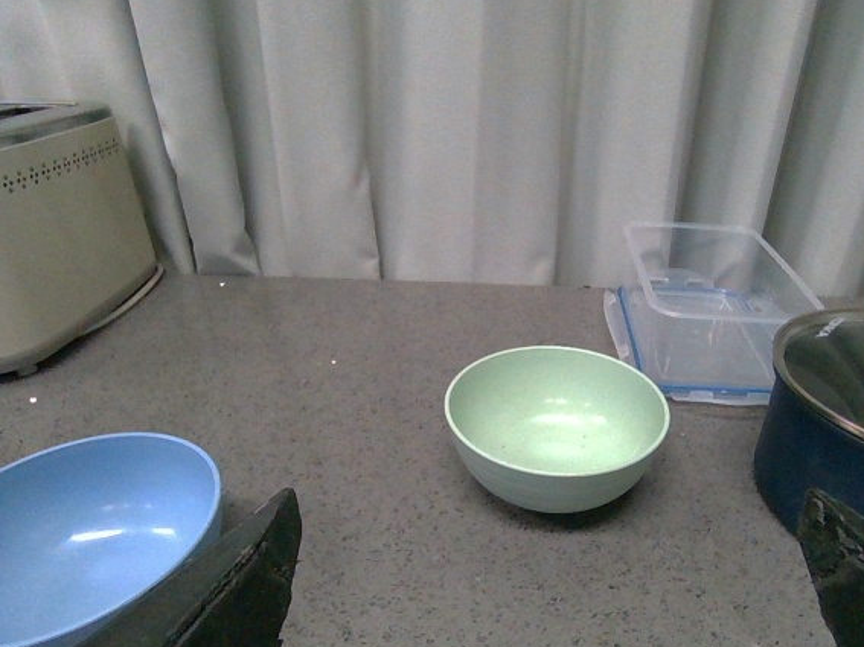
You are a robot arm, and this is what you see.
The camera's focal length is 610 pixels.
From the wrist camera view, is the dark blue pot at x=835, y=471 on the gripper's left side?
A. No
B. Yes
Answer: A
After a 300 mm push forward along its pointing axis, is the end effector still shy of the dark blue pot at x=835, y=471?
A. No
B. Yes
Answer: A
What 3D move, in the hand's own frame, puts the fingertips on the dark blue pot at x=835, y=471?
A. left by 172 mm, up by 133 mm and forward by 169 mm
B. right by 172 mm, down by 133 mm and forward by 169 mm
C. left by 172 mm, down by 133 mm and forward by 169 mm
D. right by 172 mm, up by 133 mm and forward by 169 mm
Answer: B
